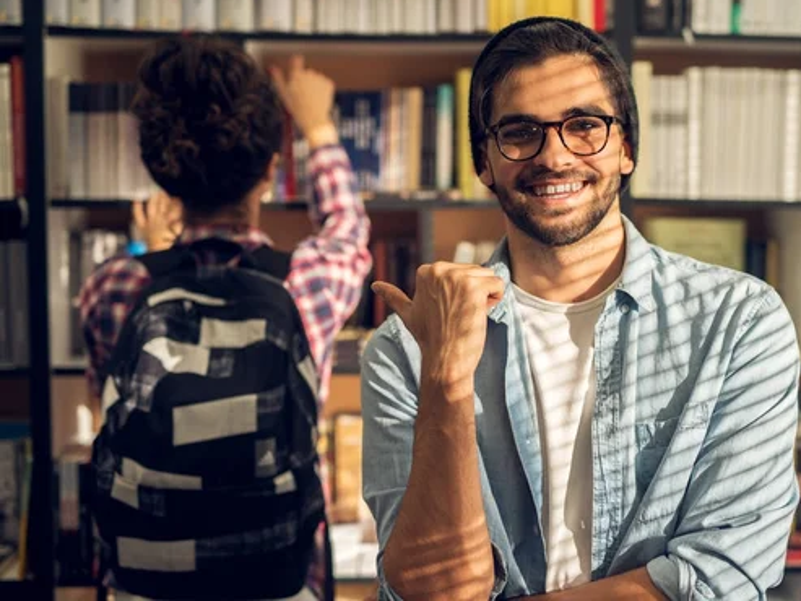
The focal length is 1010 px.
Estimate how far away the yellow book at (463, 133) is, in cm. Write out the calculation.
Opposite edges: (460, 68), (467, 198)
Real size ≈ 29.8 cm
Apparent size = √((467 - 460)² + (198 - 68)²) = 130 px
Depth = focal length × real size / apparent size = 1010 × 29.8 / 130 = 231.5 cm
